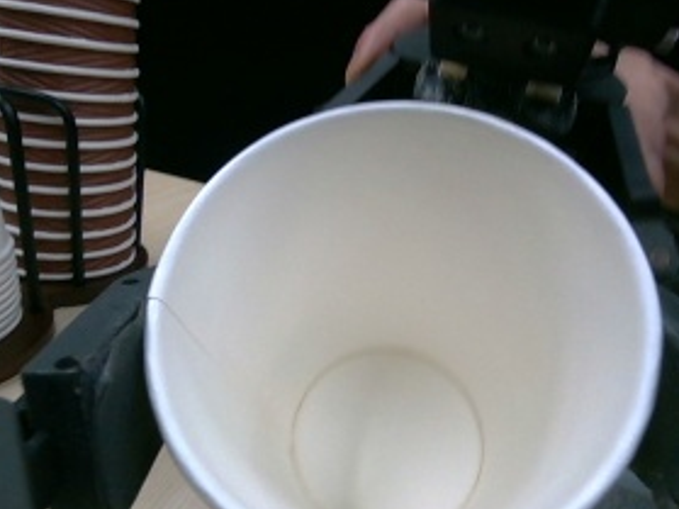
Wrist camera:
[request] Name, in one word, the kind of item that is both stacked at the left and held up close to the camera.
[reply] Cups
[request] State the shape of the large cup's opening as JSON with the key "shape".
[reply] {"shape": "round"}
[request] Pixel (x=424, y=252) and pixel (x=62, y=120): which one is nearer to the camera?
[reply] pixel (x=424, y=252)
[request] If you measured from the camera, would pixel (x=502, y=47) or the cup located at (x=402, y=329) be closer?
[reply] the cup located at (x=402, y=329)
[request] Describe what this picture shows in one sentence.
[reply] An empty paper cup with a white interior is seen from above between dark gripper parts, with stacked cups in a black wire holder on the left and a person's hands in the background.
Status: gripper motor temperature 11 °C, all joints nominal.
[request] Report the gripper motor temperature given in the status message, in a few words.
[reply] 11 °C
